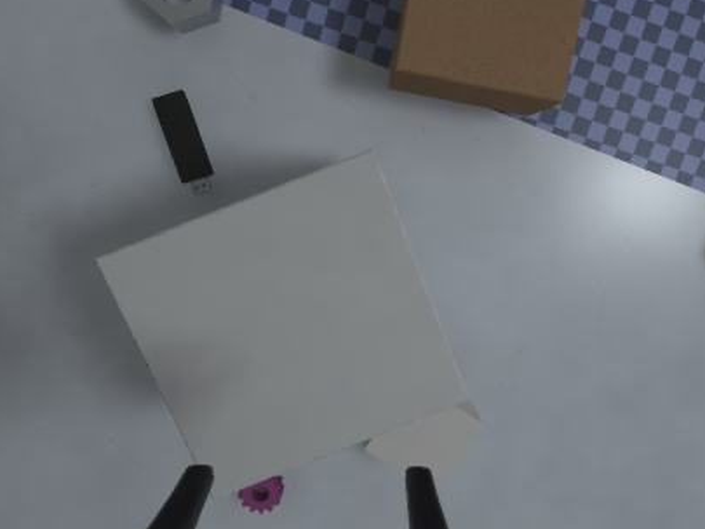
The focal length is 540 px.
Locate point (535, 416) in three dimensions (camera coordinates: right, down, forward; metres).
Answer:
(0.099, 0.082, 0.285)

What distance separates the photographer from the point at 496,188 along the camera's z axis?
267 mm

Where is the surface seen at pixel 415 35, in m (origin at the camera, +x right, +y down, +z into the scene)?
(0.025, -0.090, 0.214)

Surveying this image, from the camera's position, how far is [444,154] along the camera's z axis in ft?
0.869

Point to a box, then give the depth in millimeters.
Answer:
(288, 324), 175 millimeters

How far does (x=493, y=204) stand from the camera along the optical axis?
268mm

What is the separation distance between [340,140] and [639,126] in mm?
149

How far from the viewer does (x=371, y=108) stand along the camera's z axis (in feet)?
0.859

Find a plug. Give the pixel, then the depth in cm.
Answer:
[183,140], 25.8 cm

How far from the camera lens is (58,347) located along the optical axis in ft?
0.918

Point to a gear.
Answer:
(263,498)

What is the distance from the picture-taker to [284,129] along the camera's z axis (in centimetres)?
26.3

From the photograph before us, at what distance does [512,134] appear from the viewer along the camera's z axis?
263 millimetres

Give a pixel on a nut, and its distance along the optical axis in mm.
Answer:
(190,13), 240 mm

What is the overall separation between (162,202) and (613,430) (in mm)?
264

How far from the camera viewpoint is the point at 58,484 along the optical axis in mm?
291

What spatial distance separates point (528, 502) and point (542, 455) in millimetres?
29

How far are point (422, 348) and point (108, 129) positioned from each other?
0.614 feet
